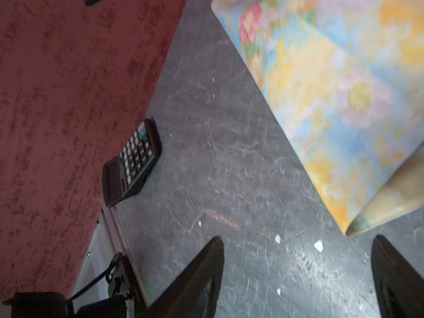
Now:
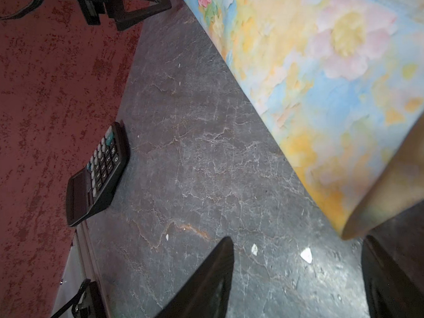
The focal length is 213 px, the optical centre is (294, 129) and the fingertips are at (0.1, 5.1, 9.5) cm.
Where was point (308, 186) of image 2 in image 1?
[324, 198]
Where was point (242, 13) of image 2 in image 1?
[280, 60]
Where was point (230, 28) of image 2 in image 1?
[269, 68]
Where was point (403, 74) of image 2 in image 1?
[394, 134]
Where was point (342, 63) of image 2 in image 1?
[354, 116]
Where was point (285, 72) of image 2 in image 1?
[311, 112]
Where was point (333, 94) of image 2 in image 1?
[346, 136]
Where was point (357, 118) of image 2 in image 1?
[362, 157]
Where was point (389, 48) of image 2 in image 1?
[387, 114]
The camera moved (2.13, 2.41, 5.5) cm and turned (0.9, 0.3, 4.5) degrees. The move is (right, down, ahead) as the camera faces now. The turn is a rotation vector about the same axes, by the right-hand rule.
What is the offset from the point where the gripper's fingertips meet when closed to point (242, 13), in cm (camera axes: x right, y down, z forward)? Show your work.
Same point in image 1: (280, 60)
Lens distortion: small
Without the rotation = (280, 60) rotated by (-0.9, -0.3, -4.5) degrees = (274, 65)
Parallax in y = 65 − 13 = 52 px
Pixels from centre = 65 − 129 = -64 px
Depth = (focal length × move down − pixels from centre × move ahead) ÷ parallax = (213 × 2.41 − (-64) × 5.5) ÷ 52 = (513.33 − (-352)) ÷ 52 = 865.33 ÷ 52 = 16.6 cm
Right of the camera ≈ -4.0 cm
Down from the camera ≈ -8.4 cm
From the fingertips = (right, down, depth) − fingertips = (-4.0, -8.4, 16.6) − (0.1, 5.1, 9.5) = (-4.1, -13.5, 7.1) cm
Between the fingers? no
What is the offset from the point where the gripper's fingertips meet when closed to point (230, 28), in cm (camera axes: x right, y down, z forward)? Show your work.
Same point in image 1: (269, 68)
Lens distortion: small
Without the rotation = (269, 68) rotated by (-0.9, -0.3, -4.5) degrees = (263, 74)
Parallax in y = 74 − 28 = 46 px
Pixels from centre = 74 − 129 = -55 px
Depth = (focal length × move down − pixels from centre × move ahead) ÷ parallax = (213 × 2.41 − (-55) × 5.5) ÷ 46 = (513.33 − (-302.5)) ÷ 46 = 815.83 ÷ 46 = 17.7 cm
Right of the camera ≈ -5.3 cm
Down from the camera ≈ -7.8 cm
From the fingertips = (right, down, depth) − fingertips = (-5.3, -7.8, 17.7) − (0.1, 5.1, 9.5) = (-5.4, -12.9, 8.2) cm
Between the fingers? no
